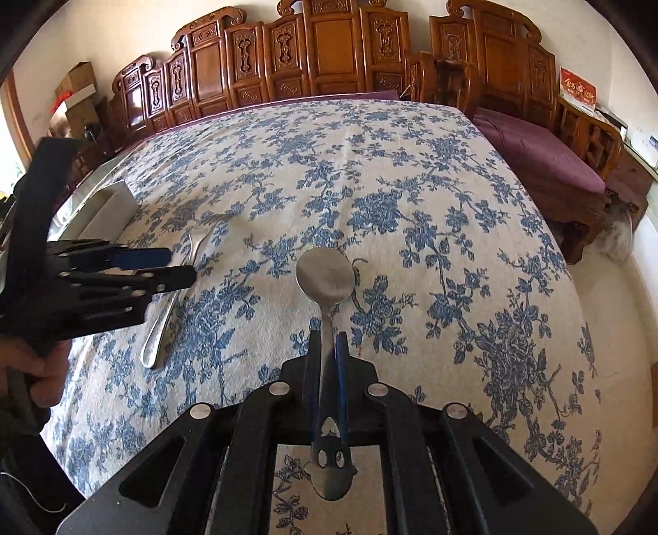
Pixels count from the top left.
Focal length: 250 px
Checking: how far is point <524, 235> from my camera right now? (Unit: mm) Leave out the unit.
196
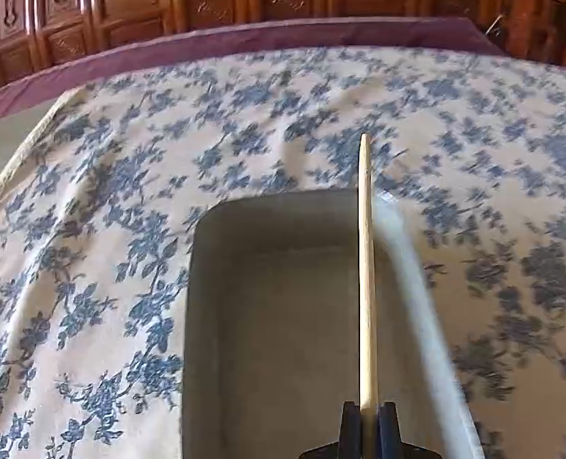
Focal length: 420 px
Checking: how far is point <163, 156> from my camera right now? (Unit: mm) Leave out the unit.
411
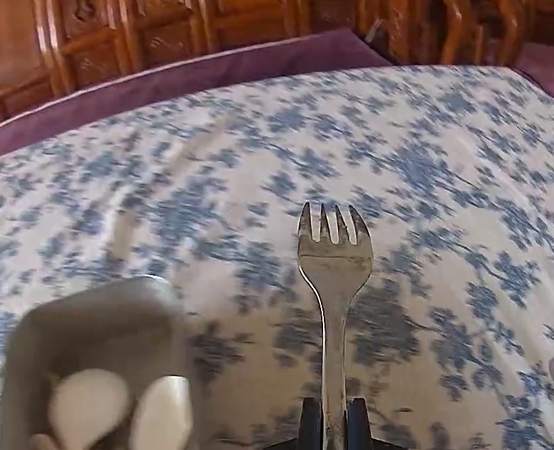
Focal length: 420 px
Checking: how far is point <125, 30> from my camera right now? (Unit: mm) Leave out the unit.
1077
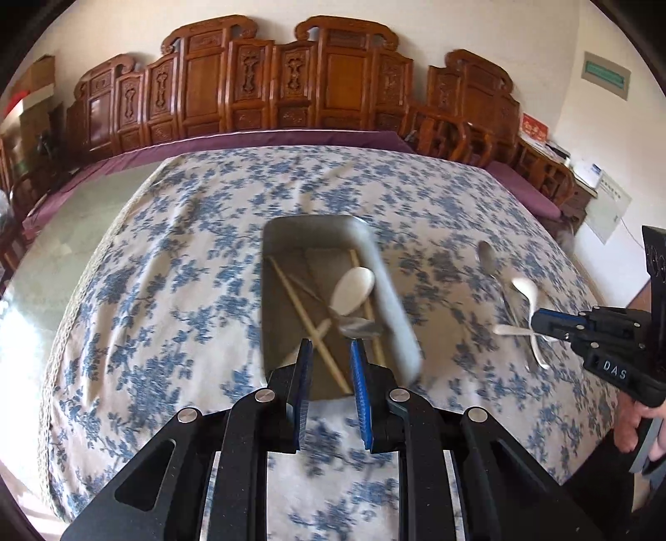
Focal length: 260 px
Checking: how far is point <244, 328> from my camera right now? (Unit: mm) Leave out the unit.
248
